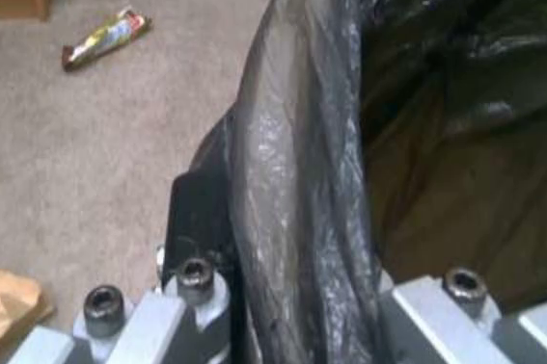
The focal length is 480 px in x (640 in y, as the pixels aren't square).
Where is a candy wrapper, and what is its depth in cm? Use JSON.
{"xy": [121, 29], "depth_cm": 98.2}
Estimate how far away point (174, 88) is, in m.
0.910
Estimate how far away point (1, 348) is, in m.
0.533
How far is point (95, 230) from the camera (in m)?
0.694
